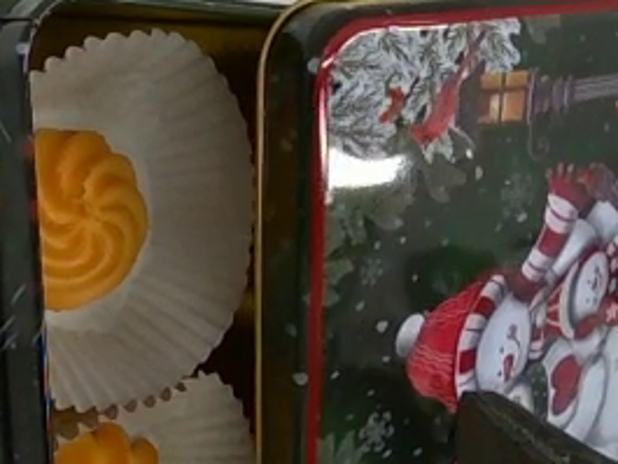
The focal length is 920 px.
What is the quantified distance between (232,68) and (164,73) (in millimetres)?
16

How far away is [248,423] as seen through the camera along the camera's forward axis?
0.234 metres

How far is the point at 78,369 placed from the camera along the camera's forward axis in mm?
203

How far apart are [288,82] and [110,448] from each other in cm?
10.4

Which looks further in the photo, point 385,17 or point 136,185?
point 136,185

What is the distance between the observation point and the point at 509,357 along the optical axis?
0.764 ft

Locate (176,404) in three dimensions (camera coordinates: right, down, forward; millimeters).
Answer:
(-34, 44, 226)

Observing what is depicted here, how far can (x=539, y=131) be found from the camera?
0.713 feet

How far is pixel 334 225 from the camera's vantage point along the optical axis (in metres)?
0.185

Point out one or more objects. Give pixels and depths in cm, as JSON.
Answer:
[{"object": "lid", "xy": [514, 294], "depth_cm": 22.8}]

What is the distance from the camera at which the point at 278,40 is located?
0.181m

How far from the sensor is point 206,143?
220 millimetres

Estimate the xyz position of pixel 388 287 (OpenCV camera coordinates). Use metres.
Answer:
(0.017, 0.012, 0.198)

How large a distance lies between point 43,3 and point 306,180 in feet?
0.196

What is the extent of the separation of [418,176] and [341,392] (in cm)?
4.9

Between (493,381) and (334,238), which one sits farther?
(493,381)

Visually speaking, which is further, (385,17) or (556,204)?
(556,204)

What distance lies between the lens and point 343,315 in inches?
7.59
